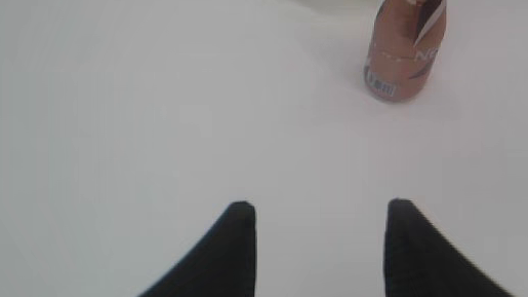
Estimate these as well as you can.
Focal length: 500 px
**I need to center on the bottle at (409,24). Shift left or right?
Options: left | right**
right

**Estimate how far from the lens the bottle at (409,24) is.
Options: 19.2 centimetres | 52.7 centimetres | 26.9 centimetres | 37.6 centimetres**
37.6 centimetres

